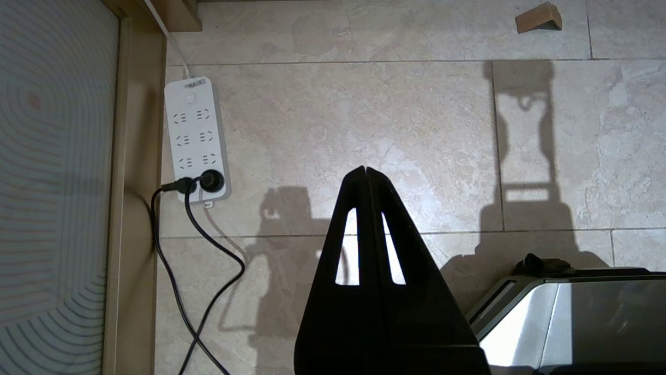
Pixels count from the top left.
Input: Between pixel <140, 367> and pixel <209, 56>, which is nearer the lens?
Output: Pixel <140, 367> is nearer.
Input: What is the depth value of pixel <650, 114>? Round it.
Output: 68 cm, roughly.
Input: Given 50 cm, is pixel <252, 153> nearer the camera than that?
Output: no
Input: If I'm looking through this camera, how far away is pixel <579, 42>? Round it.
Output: Somewhere near 70 cm.
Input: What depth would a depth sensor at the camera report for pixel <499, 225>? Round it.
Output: Looks like 65 cm.
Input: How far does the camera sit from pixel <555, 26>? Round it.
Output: 70 cm from the camera.
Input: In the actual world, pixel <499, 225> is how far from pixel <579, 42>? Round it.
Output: Around 40 cm.
